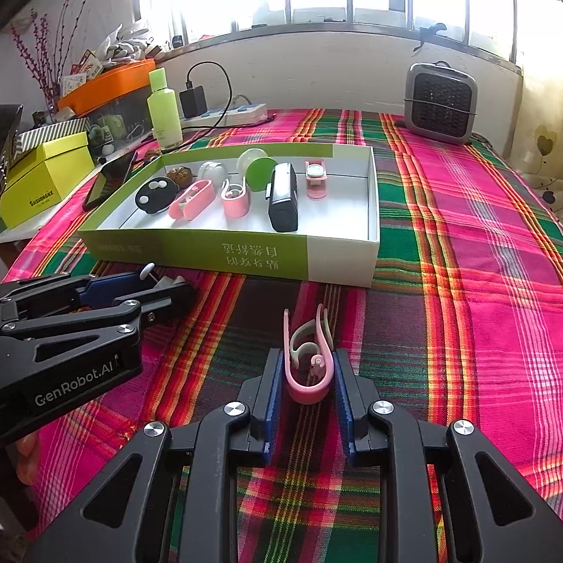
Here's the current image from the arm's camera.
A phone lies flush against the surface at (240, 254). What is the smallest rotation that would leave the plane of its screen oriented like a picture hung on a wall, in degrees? 1°
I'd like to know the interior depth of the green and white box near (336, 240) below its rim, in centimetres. 4 centimetres
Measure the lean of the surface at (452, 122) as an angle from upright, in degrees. 2°
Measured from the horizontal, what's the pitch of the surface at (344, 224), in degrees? 2°
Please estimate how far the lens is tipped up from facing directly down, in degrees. 42°
